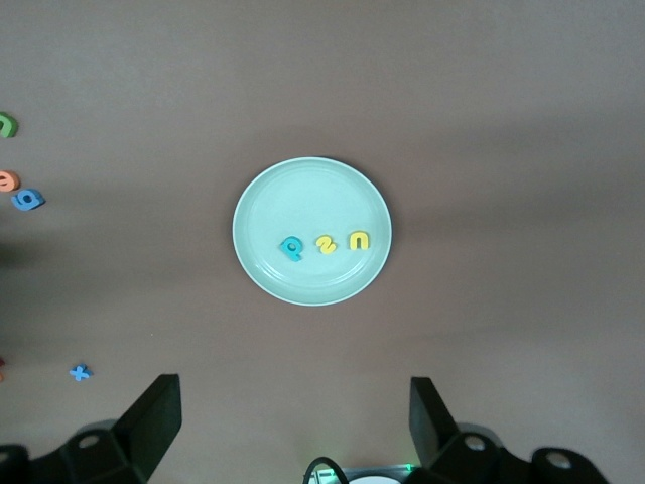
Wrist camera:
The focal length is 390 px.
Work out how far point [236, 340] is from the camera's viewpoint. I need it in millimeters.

around 581 mm

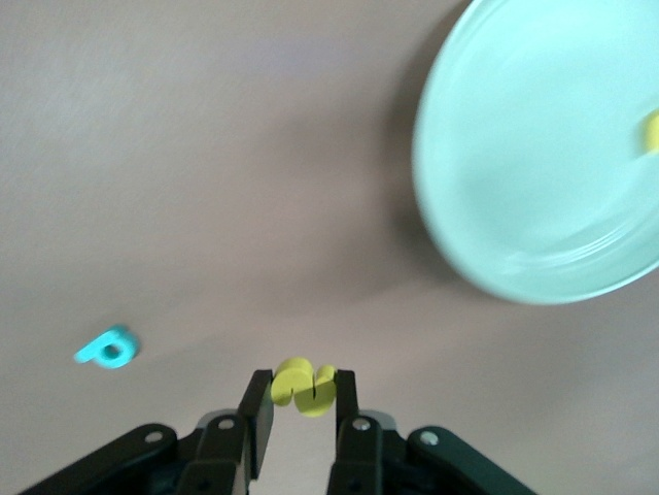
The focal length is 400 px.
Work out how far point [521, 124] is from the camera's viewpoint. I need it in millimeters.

around 229 mm

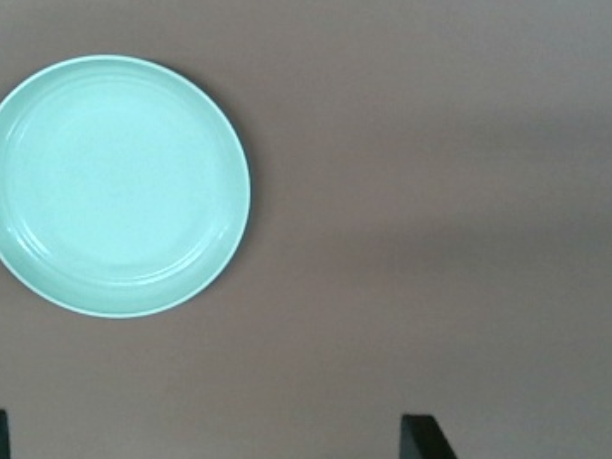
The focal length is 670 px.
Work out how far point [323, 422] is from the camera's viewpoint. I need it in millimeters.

around 584 mm

